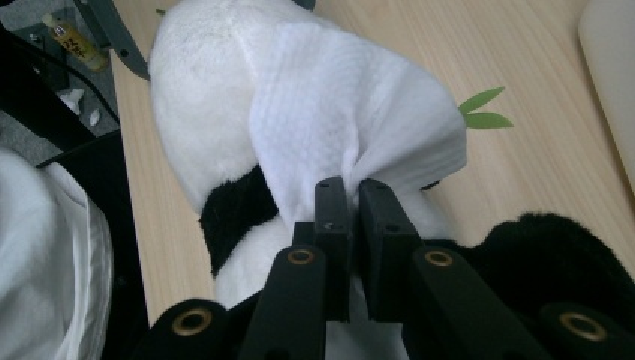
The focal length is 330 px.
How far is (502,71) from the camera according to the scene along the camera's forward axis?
0.863 ft

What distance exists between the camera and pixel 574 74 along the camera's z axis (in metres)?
0.257

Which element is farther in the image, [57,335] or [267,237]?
[57,335]

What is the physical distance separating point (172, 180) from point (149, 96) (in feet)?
0.273

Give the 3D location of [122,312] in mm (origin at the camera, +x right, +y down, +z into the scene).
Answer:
(-200, 136, 331)

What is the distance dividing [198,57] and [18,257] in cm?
26.3

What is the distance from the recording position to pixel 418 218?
0.413 ft

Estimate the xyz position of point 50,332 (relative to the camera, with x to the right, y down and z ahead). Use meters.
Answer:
(-0.223, 0.127, 0.270)

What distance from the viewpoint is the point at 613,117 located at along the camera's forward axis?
0.748 ft

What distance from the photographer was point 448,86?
0.864 feet

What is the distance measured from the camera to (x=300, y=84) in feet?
0.371

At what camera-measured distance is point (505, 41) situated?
10.67 inches

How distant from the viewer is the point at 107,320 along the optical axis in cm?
30.5

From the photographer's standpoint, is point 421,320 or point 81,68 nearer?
point 421,320

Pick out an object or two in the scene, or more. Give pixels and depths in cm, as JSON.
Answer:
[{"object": "panda", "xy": [202, 74], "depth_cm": 13.8}, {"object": "white cloth", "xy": [337, 113], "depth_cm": 11.0}, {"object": "small green leaf", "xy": [482, 117], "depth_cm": 25.3}]

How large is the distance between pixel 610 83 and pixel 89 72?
1376mm

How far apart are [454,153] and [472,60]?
18.6cm

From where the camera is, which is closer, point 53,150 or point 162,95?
point 162,95
